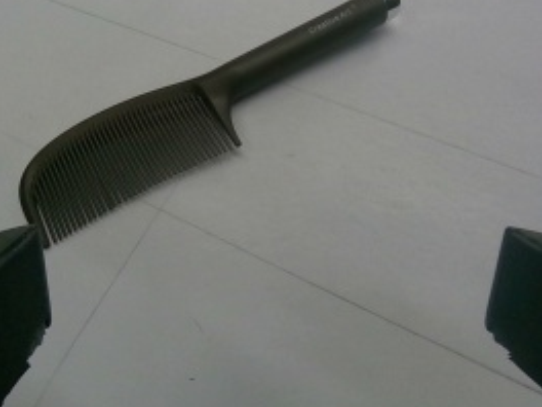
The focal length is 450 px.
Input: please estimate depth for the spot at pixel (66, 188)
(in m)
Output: 0.21m
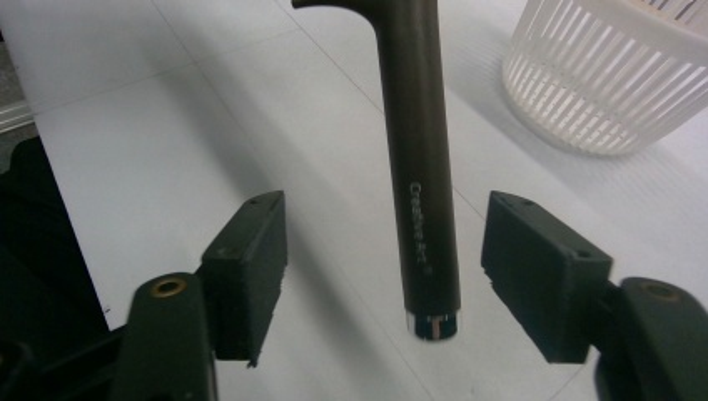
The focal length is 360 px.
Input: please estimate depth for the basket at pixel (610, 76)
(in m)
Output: 0.21m
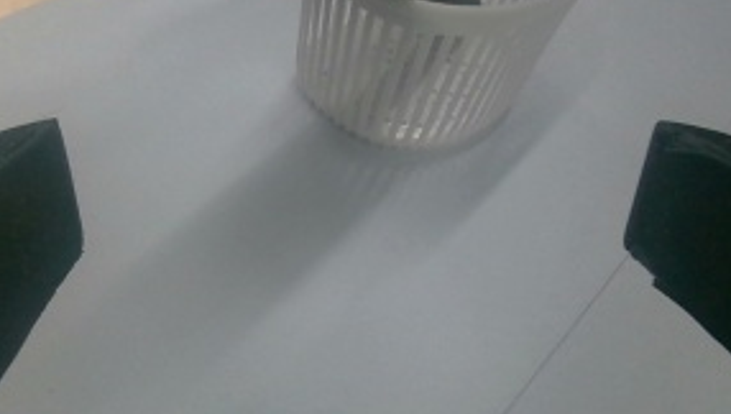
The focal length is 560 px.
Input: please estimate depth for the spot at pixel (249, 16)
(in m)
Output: 0.30m
